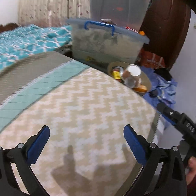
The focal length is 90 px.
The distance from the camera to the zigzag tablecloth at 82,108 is 21.1 cm.
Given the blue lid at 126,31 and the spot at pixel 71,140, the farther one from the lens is the blue lid at 126,31.
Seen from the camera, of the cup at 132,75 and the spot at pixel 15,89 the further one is the cup at 132,75.
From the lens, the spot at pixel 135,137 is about 8.4 cm away.
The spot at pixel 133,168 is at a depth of 13.8 cm.
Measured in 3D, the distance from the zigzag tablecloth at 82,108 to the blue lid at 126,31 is 37.3 cm.
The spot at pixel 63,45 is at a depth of 49.9 cm.
